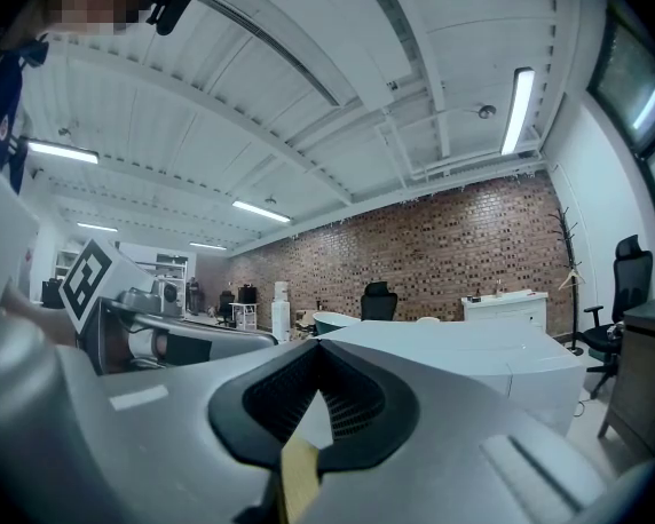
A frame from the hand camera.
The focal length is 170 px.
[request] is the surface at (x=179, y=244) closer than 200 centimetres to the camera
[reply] no
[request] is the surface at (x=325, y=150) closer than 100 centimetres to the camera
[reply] no
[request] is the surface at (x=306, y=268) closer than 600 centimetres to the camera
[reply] yes
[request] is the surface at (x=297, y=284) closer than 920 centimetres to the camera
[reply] yes
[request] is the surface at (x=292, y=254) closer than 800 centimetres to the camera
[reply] yes
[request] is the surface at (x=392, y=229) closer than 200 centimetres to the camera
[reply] no
